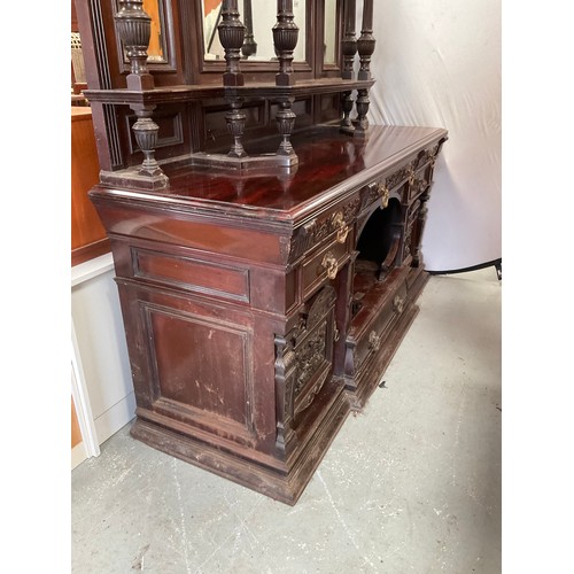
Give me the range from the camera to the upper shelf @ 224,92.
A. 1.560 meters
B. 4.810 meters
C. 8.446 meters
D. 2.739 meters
D
